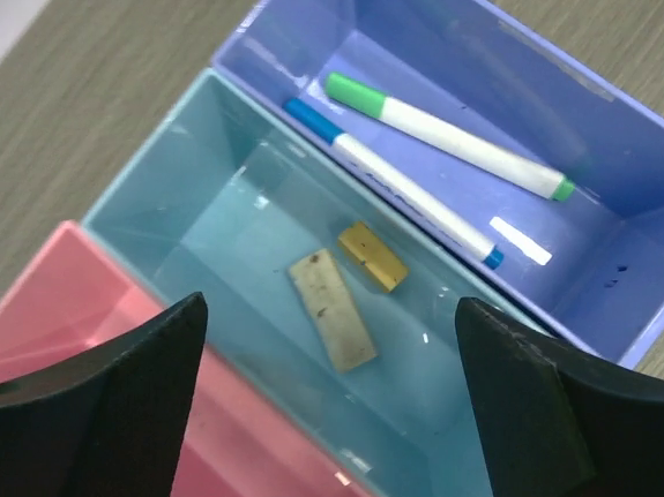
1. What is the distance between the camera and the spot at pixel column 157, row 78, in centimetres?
24.2 centimetres
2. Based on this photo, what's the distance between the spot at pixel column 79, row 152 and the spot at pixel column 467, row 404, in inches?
9.3 inches
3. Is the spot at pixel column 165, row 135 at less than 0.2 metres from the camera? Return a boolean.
true
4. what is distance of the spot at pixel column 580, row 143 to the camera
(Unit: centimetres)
17.2 centimetres
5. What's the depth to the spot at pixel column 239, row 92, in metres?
0.157 metres
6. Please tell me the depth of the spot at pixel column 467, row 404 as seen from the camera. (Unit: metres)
0.202 metres
